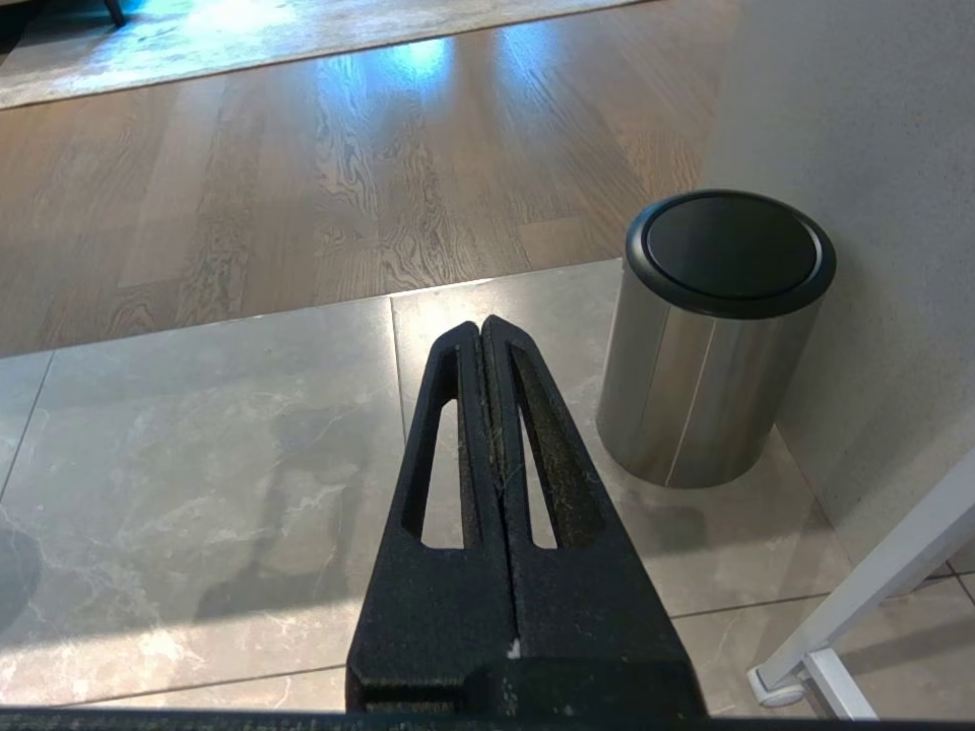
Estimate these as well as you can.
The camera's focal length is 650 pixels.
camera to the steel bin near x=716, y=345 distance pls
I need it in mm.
630 millimeters
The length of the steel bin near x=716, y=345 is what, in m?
0.352 meters
